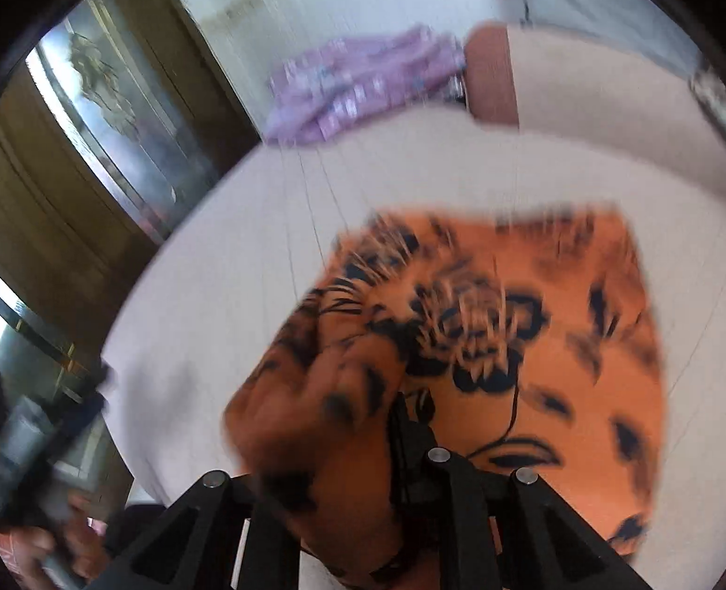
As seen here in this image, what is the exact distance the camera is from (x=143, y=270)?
0.80m

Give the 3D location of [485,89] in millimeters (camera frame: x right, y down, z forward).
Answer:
(231, -399, 414)

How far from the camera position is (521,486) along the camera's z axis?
2.25 inches

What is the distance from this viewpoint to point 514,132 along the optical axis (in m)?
0.41

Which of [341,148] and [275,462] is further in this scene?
[341,148]

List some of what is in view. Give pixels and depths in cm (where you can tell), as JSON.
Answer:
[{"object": "orange floral garment", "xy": [524, 368]}, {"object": "quilted cushion", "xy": [211, 321], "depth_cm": 29.8}]

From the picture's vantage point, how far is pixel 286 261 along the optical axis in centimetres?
32.0

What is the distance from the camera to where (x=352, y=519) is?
58mm

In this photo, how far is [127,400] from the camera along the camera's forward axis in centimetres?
26.7

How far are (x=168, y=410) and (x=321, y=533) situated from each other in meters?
0.27

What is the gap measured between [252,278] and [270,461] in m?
0.29

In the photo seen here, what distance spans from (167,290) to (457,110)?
0.65 metres

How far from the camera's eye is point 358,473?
67 millimetres

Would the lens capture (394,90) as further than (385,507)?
Yes

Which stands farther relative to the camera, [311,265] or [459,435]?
[311,265]

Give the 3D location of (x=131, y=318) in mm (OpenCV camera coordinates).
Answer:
(-412, 32, 393)

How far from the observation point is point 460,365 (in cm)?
14.3

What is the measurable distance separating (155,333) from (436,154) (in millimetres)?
483
